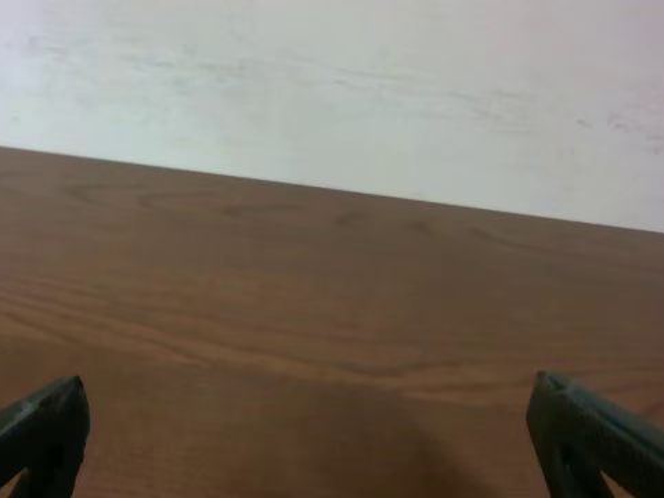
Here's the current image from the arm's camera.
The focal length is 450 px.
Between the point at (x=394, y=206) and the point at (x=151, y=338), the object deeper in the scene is the point at (x=394, y=206).
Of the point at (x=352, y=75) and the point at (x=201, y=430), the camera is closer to the point at (x=201, y=430).
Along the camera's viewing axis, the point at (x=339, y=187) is 61.5 centimetres out.
